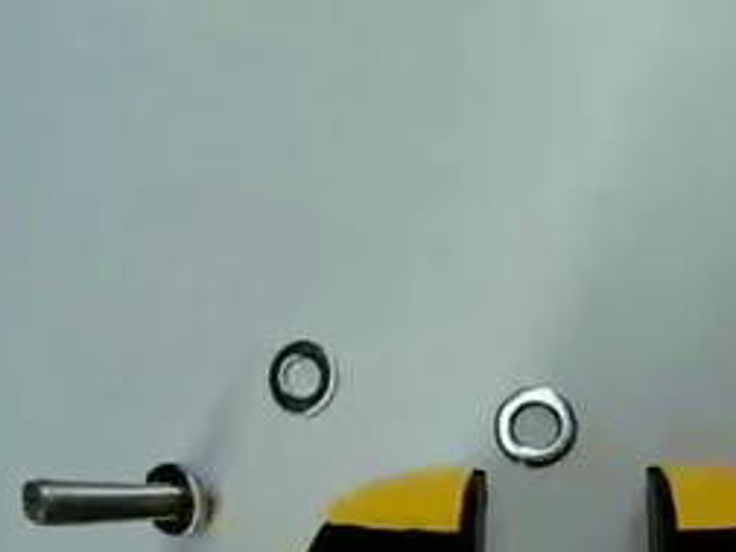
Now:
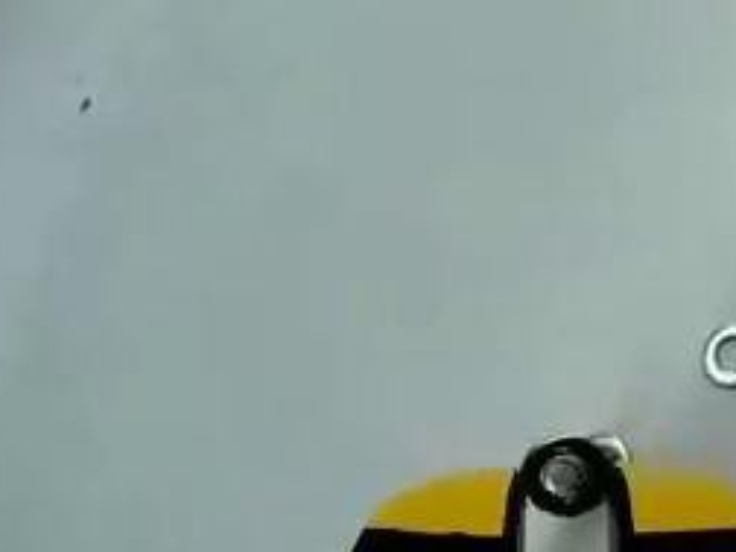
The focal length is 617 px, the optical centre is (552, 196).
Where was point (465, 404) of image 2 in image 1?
[89, 429]
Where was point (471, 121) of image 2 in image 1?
[107, 132]
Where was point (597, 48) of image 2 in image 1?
[223, 41]
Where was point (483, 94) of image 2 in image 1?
[120, 103]
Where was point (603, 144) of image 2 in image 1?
[209, 146]
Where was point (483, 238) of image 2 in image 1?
[102, 255]
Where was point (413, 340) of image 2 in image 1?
[51, 363]
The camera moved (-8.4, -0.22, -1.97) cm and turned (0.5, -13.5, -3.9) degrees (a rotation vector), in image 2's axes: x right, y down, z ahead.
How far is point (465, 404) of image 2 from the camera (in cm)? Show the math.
Same point in image 1: (89, 429)
Lens distortion: too large to triangulate
Depth ≈ 19.2 cm
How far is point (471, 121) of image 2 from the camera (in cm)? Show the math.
Same point in image 1: (107, 132)
Lens distortion: too large to triangulate
Depth ≈ 23.7 cm
